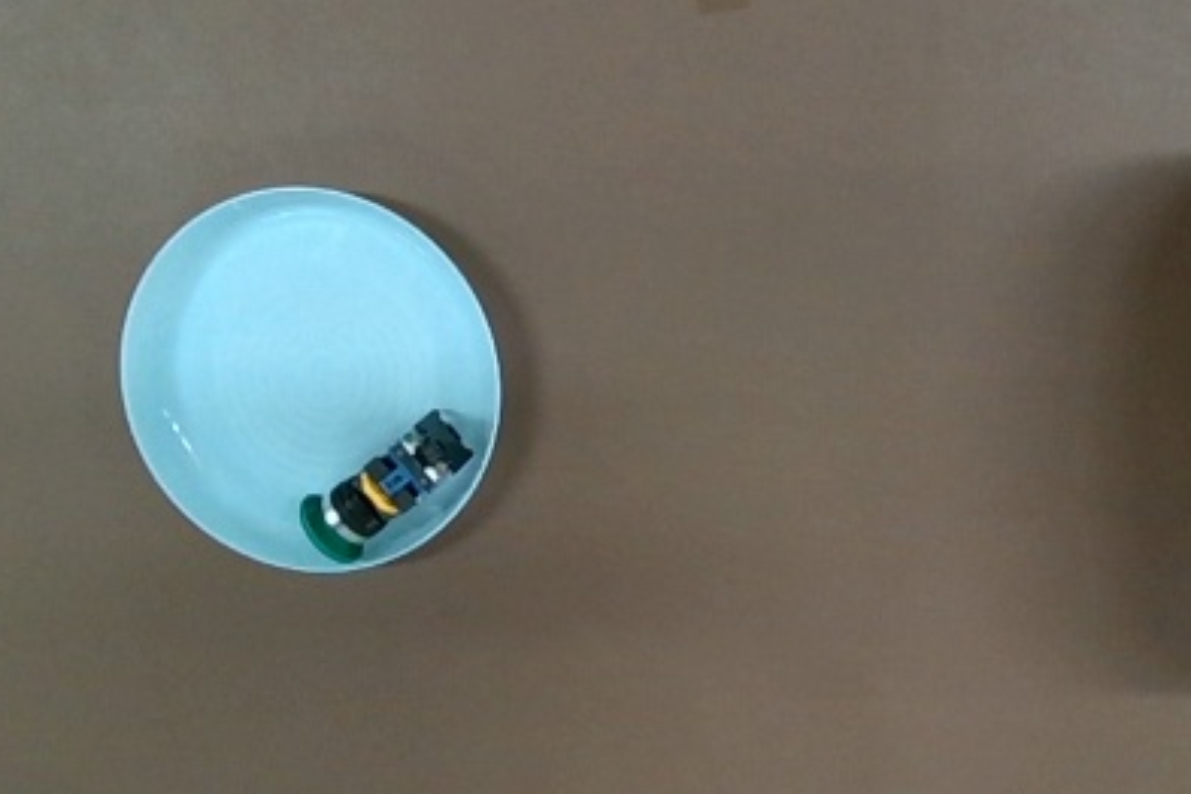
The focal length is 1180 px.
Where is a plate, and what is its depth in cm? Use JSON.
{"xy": [301, 325], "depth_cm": 56.5}
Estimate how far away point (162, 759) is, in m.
0.61
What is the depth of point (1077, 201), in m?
0.53
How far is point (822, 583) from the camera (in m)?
0.57
